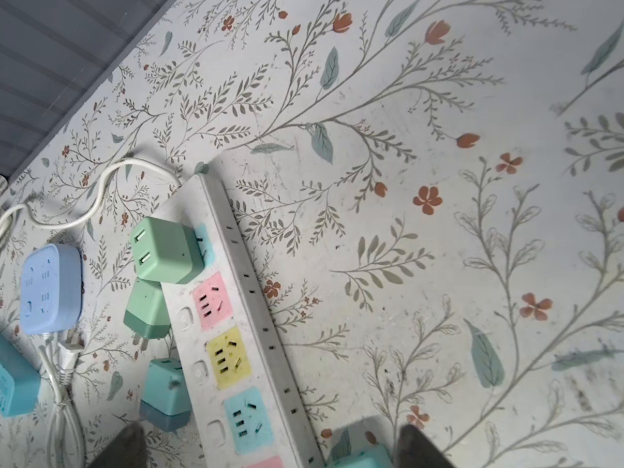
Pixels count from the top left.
[request] The teal plug near (162, 240) width (millimeters)? Digits only.
[reply] 51
[request] In terms of distance to the camera, which is greater: the teal plug near (162, 240) or the green plug near (145, 318)?
[reply] green plug
